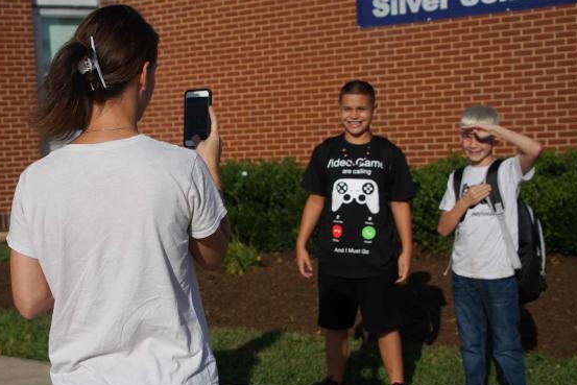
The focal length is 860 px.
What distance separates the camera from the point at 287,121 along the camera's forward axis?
34.8ft

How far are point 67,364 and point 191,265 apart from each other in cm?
39

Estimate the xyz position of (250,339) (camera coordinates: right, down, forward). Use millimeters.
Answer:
(-281, 1098, 6361)

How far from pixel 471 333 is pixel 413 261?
11.6ft

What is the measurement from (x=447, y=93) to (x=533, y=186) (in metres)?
2.10

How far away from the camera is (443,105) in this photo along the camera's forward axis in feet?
31.9

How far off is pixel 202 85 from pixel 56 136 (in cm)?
939

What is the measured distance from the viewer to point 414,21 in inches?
386

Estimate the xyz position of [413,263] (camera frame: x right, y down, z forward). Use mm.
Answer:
(1165, 665, 8102)

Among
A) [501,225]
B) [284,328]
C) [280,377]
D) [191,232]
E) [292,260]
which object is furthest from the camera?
[292,260]

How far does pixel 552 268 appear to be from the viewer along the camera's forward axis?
7522 millimetres

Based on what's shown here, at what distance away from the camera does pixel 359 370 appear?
18.3 feet

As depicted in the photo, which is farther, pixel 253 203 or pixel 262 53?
pixel 262 53

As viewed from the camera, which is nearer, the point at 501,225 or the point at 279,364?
the point at 501,225

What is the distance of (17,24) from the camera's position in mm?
11652

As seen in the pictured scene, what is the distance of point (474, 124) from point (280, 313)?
9.88ft

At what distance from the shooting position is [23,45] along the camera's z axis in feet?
38.4

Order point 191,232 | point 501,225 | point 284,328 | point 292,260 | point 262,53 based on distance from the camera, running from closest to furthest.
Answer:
point 191,232
point 501,225
point 284,328
point 292,260
point 262,53

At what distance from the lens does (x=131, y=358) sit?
1.96 metres

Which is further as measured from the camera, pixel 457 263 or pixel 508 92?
pixel 508 92

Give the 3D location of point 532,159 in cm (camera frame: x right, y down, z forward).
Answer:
(124, -17, 448)

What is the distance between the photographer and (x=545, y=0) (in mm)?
9118

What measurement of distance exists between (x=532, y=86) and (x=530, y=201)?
1.89m
